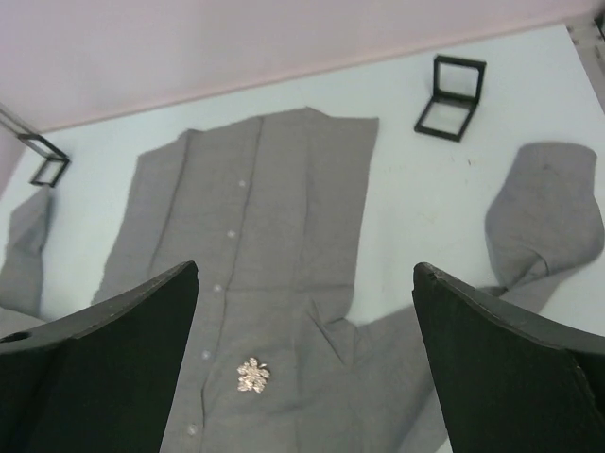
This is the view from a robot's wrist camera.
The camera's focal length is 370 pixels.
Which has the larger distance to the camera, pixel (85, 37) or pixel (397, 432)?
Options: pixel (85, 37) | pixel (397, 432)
pixel (85, 37)
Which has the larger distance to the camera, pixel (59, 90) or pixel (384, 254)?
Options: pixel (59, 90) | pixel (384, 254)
pixel (59, 90)
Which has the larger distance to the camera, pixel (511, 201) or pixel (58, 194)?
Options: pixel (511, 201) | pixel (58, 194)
pixel (58, 194)
